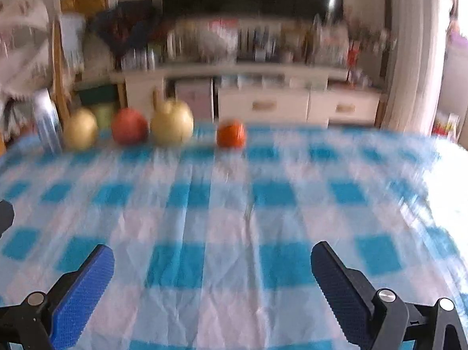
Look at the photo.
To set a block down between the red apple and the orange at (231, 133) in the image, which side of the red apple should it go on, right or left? right
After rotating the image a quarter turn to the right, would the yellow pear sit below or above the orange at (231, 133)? above
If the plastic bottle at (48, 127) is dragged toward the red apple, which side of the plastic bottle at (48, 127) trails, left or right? left
